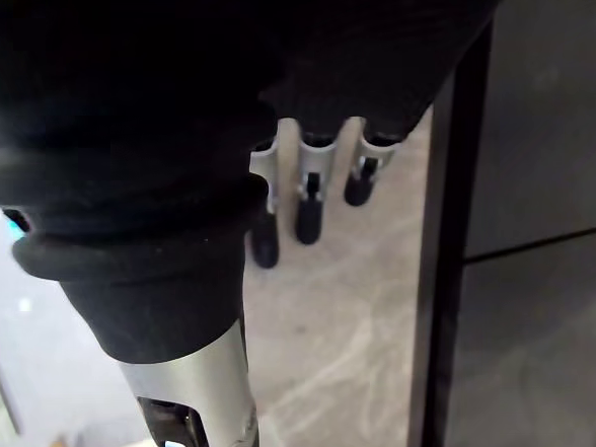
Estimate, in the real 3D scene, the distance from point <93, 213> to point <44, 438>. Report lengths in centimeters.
Looks like 81.0 cm.
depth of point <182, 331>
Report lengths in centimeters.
Point <182, 331> sits about 6.3 cm away.
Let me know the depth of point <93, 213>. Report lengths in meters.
I'd estimate 0.048 m.
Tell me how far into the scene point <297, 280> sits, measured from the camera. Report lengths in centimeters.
Roughly 19.0 cm from the viewpoint.
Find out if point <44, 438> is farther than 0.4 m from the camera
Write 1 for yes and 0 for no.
1
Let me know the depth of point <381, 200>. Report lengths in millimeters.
204 mm, roughly.
